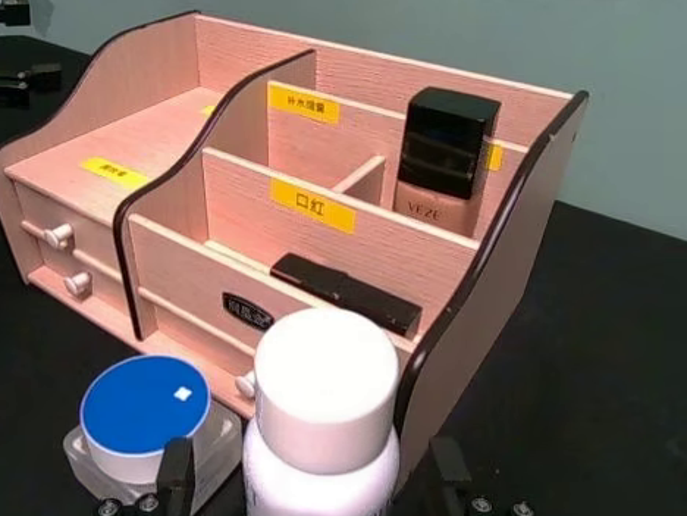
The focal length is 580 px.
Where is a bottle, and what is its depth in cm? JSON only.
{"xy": [322, 440], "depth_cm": 13.2}
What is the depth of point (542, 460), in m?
0.279
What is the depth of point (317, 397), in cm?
13.2
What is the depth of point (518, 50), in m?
0.450
